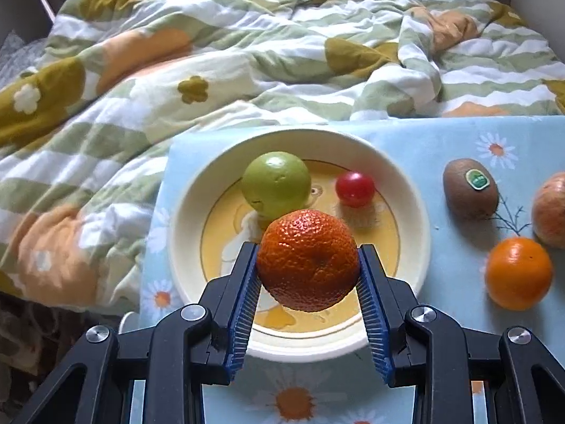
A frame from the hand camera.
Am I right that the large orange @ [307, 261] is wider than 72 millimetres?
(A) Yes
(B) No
(B) No
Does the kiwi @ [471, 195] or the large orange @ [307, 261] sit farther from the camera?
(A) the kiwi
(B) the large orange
(A) the kiwi
